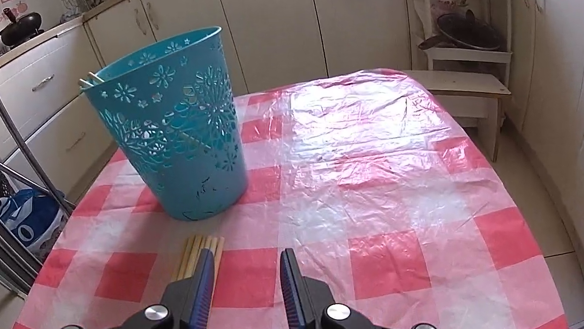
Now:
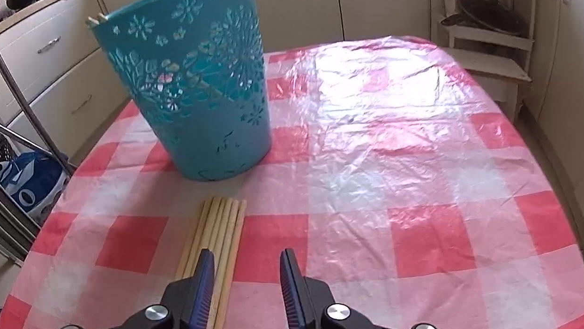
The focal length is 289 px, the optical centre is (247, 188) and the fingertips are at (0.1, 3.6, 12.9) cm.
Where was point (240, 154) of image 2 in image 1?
[217, 197]
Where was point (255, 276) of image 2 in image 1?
[231, 302]
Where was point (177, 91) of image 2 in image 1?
[159, 145]
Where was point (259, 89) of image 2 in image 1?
[231, 139]
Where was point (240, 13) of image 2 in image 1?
[209, 73]
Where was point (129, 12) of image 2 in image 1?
[114, 80]
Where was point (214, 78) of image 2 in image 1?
[190, 133]
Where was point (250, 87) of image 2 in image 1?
[223, 137]
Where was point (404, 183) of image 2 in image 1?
[365, 215]
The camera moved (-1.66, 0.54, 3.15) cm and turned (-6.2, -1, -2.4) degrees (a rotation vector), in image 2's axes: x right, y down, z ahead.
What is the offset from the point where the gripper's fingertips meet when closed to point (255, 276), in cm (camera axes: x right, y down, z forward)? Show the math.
Match in image 1: (231, 302)
Lens distortion: too large to triangulate
Estimated depth ~ 17.9 cm
Right of the camera = (x - centre x) * depth / focal length = (255 - 247) * 17.9 / 289 = 0.5 cm
Down from the camera = (y - centre y) * depth / focal length = (276 - 188) * 17.9 / 289 = 5.5 cm
From the fingertips = (right, down, depth) - fingertips = (0.5, 5.5, 17.9) - (0.1, 3.6, 12.9) = (0.4, 1.9, 5.0) cm
Would the fingertips close on that exact spot? no
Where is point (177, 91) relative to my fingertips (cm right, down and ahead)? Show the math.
Match in image 1: (159, 145)
Lens distortion: too large to triangulate
Estimated depth ~ 18.5 cm
Right of the camera ~ -4.8 cm
Down from the camera ~ -6.6 cm
From the fingertips = (right, down, depth) - fingertips = (-4.8, -6.6, 18.5) - (0.1, 3.6, 12.9) = (-4.9, -10.2, 5.6) cm
Would the fingertips close on that exact spot? no
